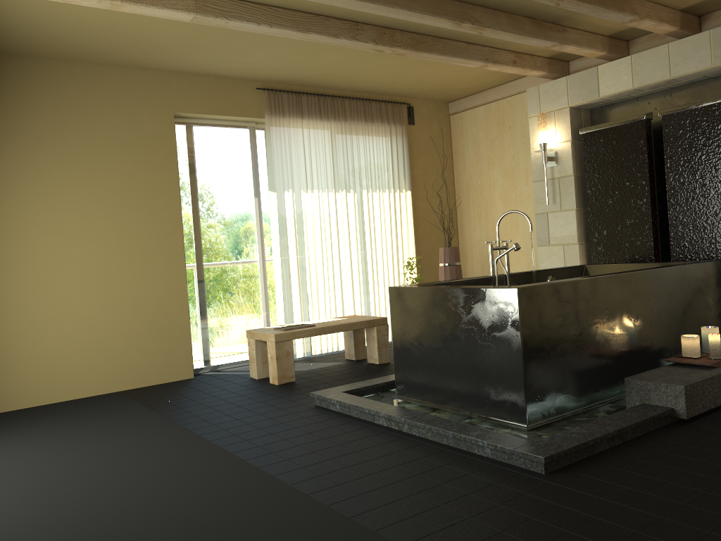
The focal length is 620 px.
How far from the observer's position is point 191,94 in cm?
551

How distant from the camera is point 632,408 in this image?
3224 millimetres

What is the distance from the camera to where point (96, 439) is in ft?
12.1

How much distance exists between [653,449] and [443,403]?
1.19 m

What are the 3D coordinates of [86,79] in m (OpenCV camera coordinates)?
(-2.20, -1.45, 5.01)

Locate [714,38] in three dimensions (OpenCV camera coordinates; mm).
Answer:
(2586, -1626, 4564)

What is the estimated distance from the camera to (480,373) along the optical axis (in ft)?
11.2

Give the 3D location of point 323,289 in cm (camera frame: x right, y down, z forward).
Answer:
(-37, 28, 620)

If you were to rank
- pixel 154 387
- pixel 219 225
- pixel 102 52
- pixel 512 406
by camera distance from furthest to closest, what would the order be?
pixel 219 225 → pixel 154 387 → pixel 102 52 → pixel 512 406

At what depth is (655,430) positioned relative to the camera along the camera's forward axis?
3.10m

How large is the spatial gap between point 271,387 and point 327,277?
1689 mm

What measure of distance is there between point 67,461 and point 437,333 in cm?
213

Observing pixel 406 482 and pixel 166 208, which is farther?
pixel 166 208

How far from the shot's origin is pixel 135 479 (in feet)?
9.61

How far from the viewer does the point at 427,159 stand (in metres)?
7.08

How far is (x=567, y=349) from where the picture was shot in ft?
11.0

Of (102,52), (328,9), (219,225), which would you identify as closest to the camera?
(328,9)

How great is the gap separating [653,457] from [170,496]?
210 cm

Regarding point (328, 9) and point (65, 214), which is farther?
point (65, 214)

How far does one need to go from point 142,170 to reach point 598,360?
384 centimetres

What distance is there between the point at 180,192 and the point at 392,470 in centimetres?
365

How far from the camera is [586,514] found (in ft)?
7.26

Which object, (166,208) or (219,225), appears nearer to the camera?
(166,208)
